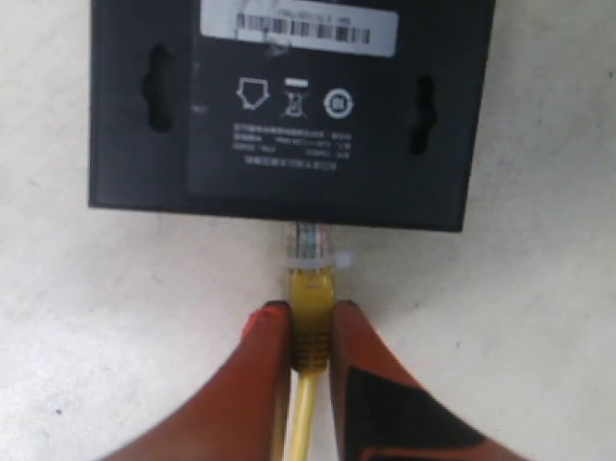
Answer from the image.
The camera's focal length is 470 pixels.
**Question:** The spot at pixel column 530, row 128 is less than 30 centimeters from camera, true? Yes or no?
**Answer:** yes

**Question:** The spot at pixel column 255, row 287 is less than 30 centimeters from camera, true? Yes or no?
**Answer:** yes

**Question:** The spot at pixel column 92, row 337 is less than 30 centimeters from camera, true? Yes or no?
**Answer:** yes

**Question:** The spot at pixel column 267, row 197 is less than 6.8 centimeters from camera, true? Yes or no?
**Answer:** no

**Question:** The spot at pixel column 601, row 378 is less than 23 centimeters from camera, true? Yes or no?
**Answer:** yes

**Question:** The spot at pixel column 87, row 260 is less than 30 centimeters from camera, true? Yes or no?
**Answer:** yes

